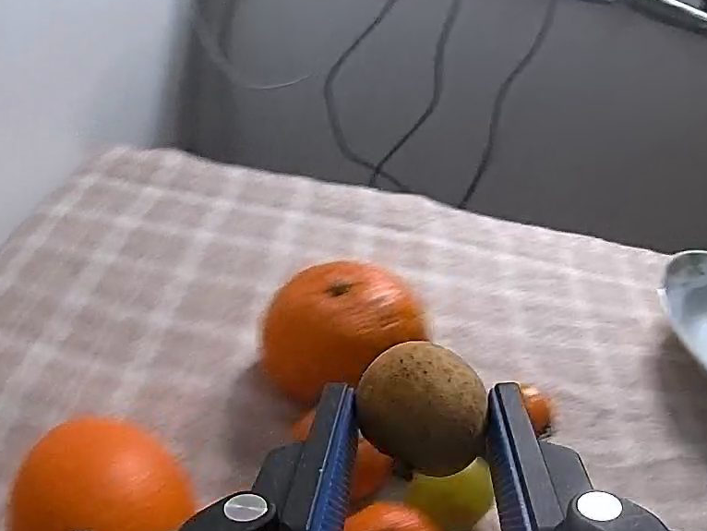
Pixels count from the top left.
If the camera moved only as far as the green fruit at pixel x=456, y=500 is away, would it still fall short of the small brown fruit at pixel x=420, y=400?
no
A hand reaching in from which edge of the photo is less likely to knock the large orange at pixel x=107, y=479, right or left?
right
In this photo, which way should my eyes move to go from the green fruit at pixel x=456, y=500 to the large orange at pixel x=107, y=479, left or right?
left
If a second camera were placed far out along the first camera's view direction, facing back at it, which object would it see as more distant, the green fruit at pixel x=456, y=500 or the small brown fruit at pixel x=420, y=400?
the small brown fruit
